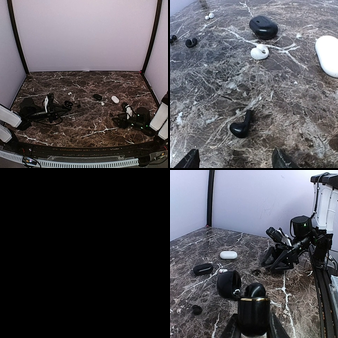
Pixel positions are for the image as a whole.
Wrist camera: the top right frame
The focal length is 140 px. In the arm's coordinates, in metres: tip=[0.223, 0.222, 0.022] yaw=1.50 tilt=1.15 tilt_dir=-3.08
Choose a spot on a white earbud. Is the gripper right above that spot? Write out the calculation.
White earbud: pixel (260, 51)
Where the gripper would land: (242, 160)
Gap right in the image ≈ 0.031 m
Gap up in the image ≈ 0.129 m
Image right, in the arm's axes = (cos(yaw), sin(yaw)) = (cos(1.50), sin(1.50)) = (0.071, 0.997)
Image up, in the arm's axes = (-sin(yaw), cos(yaw)) = (-0.997, 0.071)
Move = gap right × image right + gap up × image up = 0.031 × (0.071, 0.997) + 0.129 × (-0.997, 0.071) = (-0.126, 0.040) m
Target = tip + move = (0.223, 0.222) + (-0.126, 0.040) = (0.097, 0.262) m
Length of the move = √((-0.126)² + 0.040²) = 0.132 m
Lined up (within 0.02 m)? 0.132 ≥ 0.02, so no
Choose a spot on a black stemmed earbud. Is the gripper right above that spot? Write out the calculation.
Black stemmed earbud: pixel (241, 127)
Where the gripper would land: (242, 160)
Gap right in the image ≈ 0.003 m
Gap up in the image ≈ 0.027 m
Image right, in the arm's axes = (cos(yaw), sin(yaw)) = (cos(1.50), sin(1.50)) = (0.071, 0.997)
Image up, in the arm's axes = (-sin(yaw), cos(yaw)) = (-0.997, 0.071)
Move = gap right × image right + gap up × image up = 0.003 × (0.071, 0.997) + 0.027 × (-0.997, 0.071) = (-0.027, 0.005) m
Target = tip + move = (0.223, 0.222) + (-0.027, 0.005) = (0.196, 0.227) m
Length of the move = √((-0.027)² + 0.005²) = 0.027 m
Lined up (within 0.02 m)? 0.027 ≥ 0.02, so no
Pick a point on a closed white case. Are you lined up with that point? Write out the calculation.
Closed white case: pixel (332, 56)
Where the gripper would land: (242, 160)
Gap right in the image ≈ 0.112 m
Gap up in the image ≈ 0.086 m
Image right, in the arm's axes = (cos(yaw), sin(yaw)) = (cos(1.50), sin(1.50)) = (0.071, 0.997)
Image up, in the arm's axes = (-sin(yaw), cos(yaw)) = (-0.997, 0.071)
Move = gap right × image right + gap up × image up = 0.112 × (0.071, 0.997) + 0.086 × (-0.997, 0.071) = (-0.078, 0.118) m
Target = tip + move = (0.223, 0.222) + (-0.078, 0.118) = (0.145, 0.340) m
Length of the move = √((-0.078)² + 0.118²) = 0.141 m
Lined up (within 0.02 m)? 0.141 ≥ 0.02, so no
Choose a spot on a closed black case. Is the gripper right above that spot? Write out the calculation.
Closed black case: pixel (263, 27)
Where the gripper would land: (242, 160)
Gap right in the image ≈ 0.045 m
Gap up in the image ≈ 0.179 m
Image right, in the arm's axes = (cos(yaw), sin(yaw)) = (cos(1.50), sin(1.50)) = (0.071, 0.997)
Image up, in the arm's axes = (-sin(yaw), cos(yaw)) = (-0.997, 0.071)
Move = gap right × image right + gap up × image up = 0.045 × (0.071, 0.997) + 0.179 × (-0.997, 0.071) = (-0.175, 0.058) m
Target = tip + move = (0.223, 0.222) + (-0.175, 0.058) = (0.048, 0.280) m
Length of the move = √((-0.175)² + 0.058²) = 0.184 m
Lined up (within 0.02 m)? 0.184 ≥ 0.02, so no
